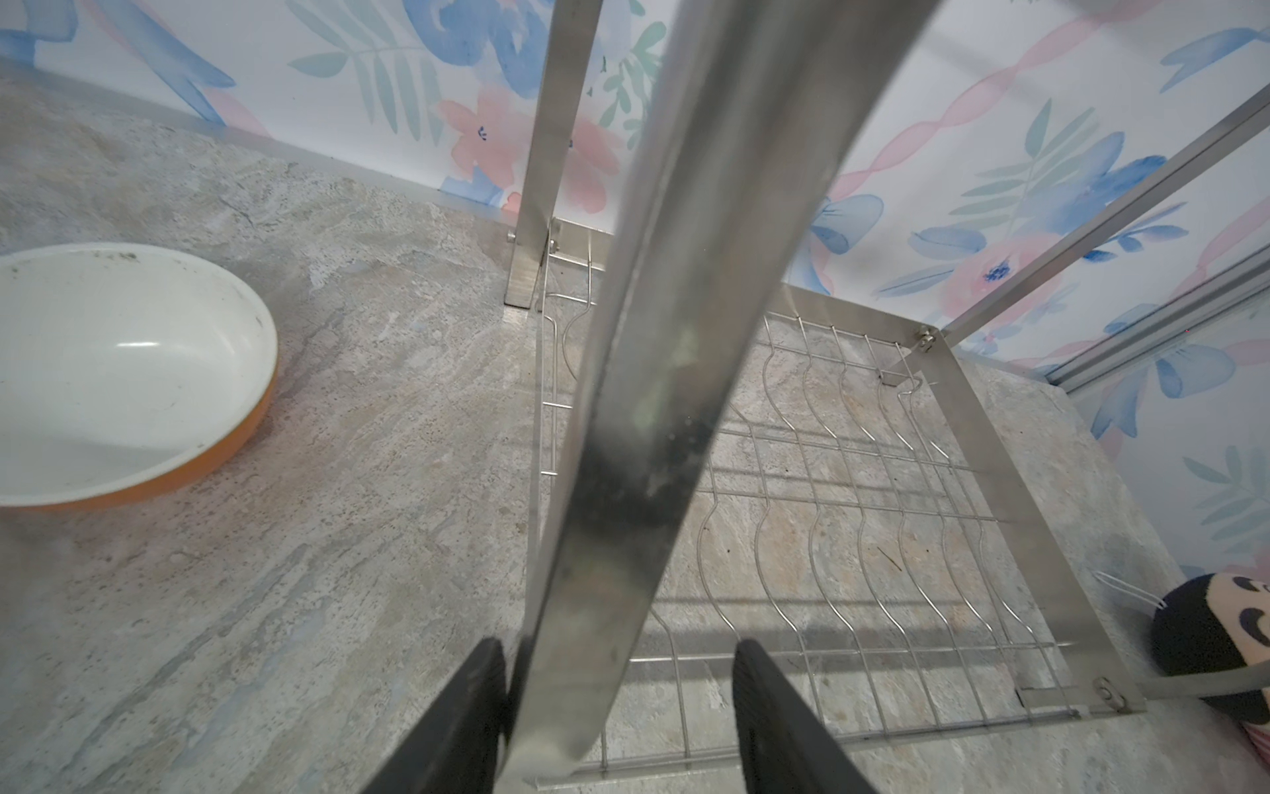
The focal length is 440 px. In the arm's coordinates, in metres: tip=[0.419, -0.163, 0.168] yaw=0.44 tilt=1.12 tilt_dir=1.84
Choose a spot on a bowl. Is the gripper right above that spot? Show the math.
Bowl: at (139, 337)
Where the gripper would land: (512, 713)
Error right in the image ≈ -0.201 m
Error up in the image ≈ 0.138 m
Image right, in the arm's axes = (cos(yaw), sin(yaw)) = (cos(0.44), sin(0.44)) = (0.905, 0.426)
Image up, in the arm's axes = (-sin(yaw), cos(yaw)) = (-0.426, 0.905)
Move = error right × image right + error up × image up = -0.201 × (0.905, 0.426) + 0.138 × (-0.426, 0.905) = (-0.241, 0.039) m
Target = tip + move = (0.419, -0.163) + (-0.241, 0.039) = (0.178, -0.124) m
Distance to move = √((-0.241)² + 0.039²) = 0.244 m
Lined up (within 0.02 m)? 0.244 ≥ 0.02, so no
